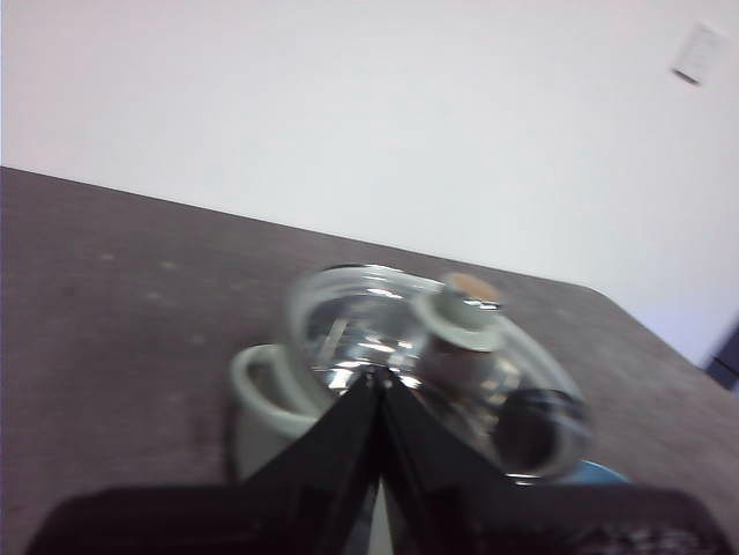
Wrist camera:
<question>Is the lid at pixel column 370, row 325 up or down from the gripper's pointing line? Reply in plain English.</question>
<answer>In the tool frame, the vertical direction toward the lid at pixel column 370, row 325 is down.</answer>
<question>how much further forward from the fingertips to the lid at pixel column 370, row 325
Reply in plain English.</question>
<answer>The lid at pixel column 370, row 325 lies ahead of the gripper tips, along the gripper axis, by 30.3 cm.</answer>
